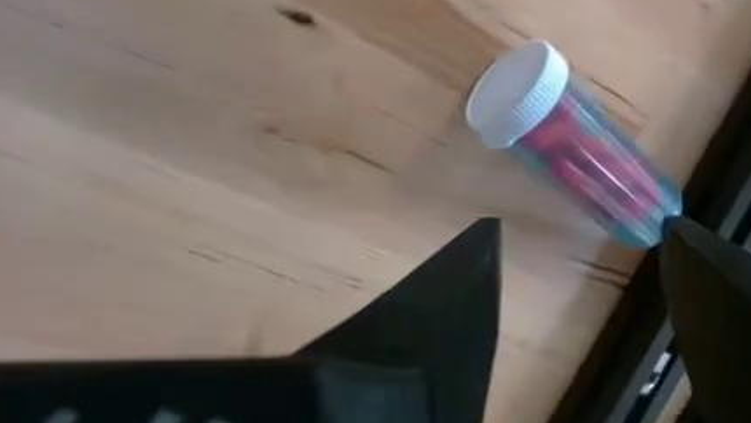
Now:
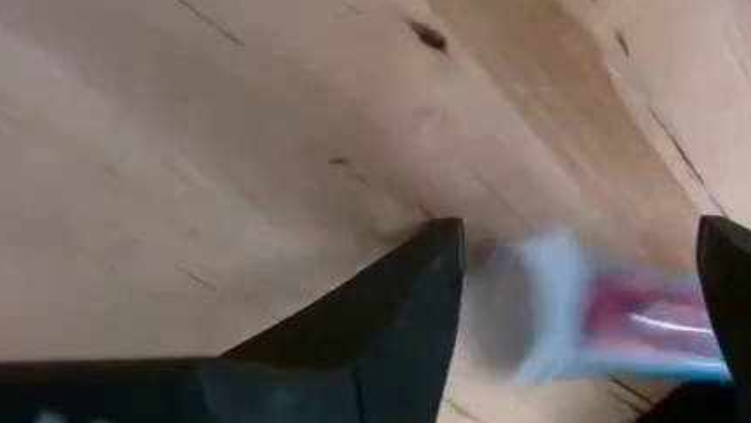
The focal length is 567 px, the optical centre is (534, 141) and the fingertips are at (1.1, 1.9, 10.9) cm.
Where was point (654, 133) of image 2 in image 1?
[509, 38]
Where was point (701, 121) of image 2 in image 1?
[550, 18]
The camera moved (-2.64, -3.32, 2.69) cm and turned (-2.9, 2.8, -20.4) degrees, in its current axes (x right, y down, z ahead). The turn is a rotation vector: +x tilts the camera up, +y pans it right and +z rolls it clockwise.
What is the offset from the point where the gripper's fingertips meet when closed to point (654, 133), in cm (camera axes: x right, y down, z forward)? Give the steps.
In image 1: (509, 38)
Lens distortion: small
Without the rotation = (509, 38) rotated by (2.9, -2.8, 20.4) degrees = (524, 1)
Parallax in y = 1 - 133 = -132 px
Pixels from centre = 1 - 141 = -140 px
Depth = (focal length · move down - pixels from centre · move ahead) / parallax = (567 · (-3.32) - (-140) · 2.69) / (-132) = (-1882.44 - (-376.6)) / (-132) = -1505.84 / (-132) = 11.4 cm
Right of the camera = (x - centre x) · depth / focal length = (654 - 534) · 11.4 / 567 = 2.4 cm
Down from the camera = (y - centre y) · depth / focal length = (133 - 141) · 11.4 / 567 = -0.2 cm
From the fingertips = (right, down, depth) - fingertips = (2.4, -0.2, 11.4) - (1.1, 1.9, 10.9) = (1.3, -2.1, 0.5) cm
Is that point where the fingertips would close? maybe
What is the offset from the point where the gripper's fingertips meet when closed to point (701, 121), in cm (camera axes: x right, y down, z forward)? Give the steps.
In image 1: (550, 18)
Lens distortion: small
Without the rotation = (550, 18) rotated by (2.9, -2.8, 20.4) degrees = (570, -3)
Parallax in x = 570 - 701 = -131 px
Pixels from centre = 570 - 534 = 36 px
Depth = (focal length · move right - pixels from centre · move ahead) / parallax = (567 · (-2.64) - 36 · 2.69) / (-131) = (-1496.88 - 96.84) / (-131) = -1593.72 / (-131) = 12.2 cm
Right of the camera = (x - centre x) · depth / focal length = (701 - 534) · 12.2 / 567 = 3.6 cm
Down from the camera = (y - centre y) · depth / focal length = (121 - 141) · 12.2 / 567 = -0.4 cm
From the fingertips = (right, down, depth) - fingertips = (3.6, -0.4, 12.2) - (1.1, 1.9, 10.9) = (2.5, -2.3, 1.3) cm
Is that point where the fingertips would close? no
